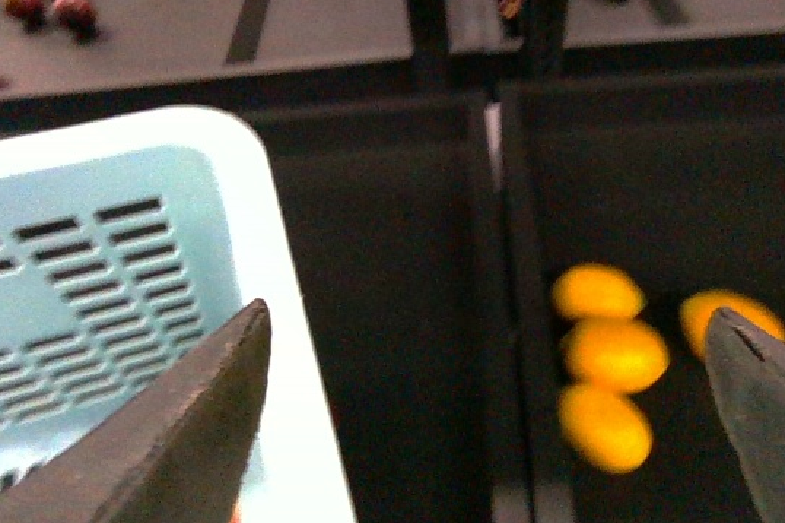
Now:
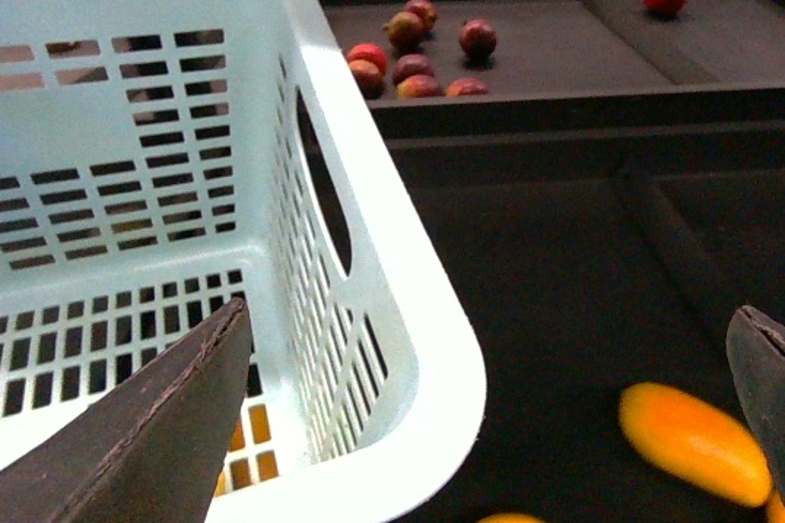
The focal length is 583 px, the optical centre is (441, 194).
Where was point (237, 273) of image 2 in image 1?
hidden
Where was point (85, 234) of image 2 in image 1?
[34, 397]
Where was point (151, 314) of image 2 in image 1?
hidden
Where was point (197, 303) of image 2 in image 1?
hidden
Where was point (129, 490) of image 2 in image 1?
on the gripper
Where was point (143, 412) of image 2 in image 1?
on the gripper
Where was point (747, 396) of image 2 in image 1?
on the gripper
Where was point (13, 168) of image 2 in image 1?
out of view
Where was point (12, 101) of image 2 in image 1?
out of view
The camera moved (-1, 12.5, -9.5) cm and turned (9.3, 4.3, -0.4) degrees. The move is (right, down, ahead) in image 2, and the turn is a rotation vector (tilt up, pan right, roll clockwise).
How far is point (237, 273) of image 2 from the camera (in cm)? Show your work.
In image 1: hidden, so can't triangulate
Depth by eye ≈ 39.3 cm
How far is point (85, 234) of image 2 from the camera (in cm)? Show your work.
In image 1: (34, 397)
Lens distortion: small
Without the rotation = (34, 397) rotated by (-9.3, -4.3, 0.4) degrees = (-73, 524)
Parallax in y = 524 - 234 = 290 px
Pixels from centre = 524 - 194 = 330 px
Depth = (focal length * move down - pixels from centre * move ahead) / parallax = (583 * 12.5 - 330 * (-9.5)) / 290 = (7287.5 - (-3135)) / 290 = 10422.5 / 290 = 35.9 cm
